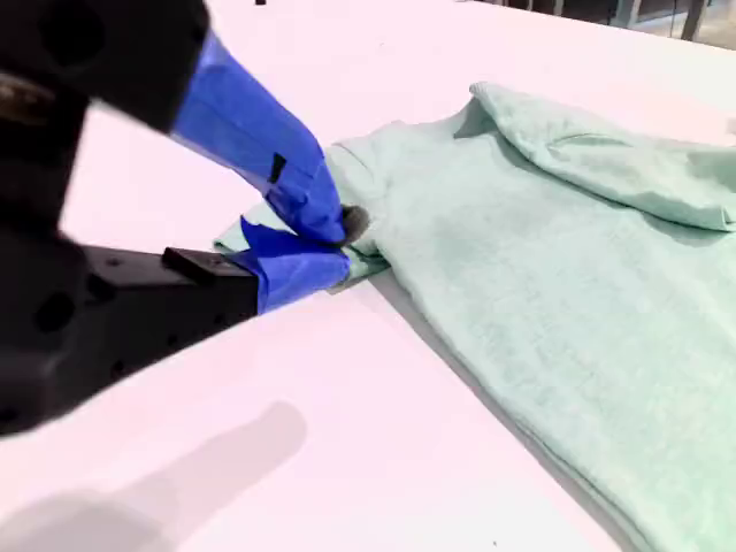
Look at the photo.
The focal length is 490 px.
**Is the shirt located at (552, 265) at less than 10 inches from the camera?**
yes

**When you look at this picture and think about how far things are from the camera, which would you say is nearer, the point at (114, 186) or the point at (660, 522)?**
the point at (660, 522)

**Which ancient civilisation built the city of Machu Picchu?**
The Inca civilisation

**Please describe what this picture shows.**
A black robotic gripper with coloured tape on its fingers is holding part of a pale green garment that lies on a white surface.

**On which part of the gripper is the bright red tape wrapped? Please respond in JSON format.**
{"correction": "The tape is blue, not red.", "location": "the fingers of the gripper"}

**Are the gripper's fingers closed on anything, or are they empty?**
The fingers are closed on part of the fabric.

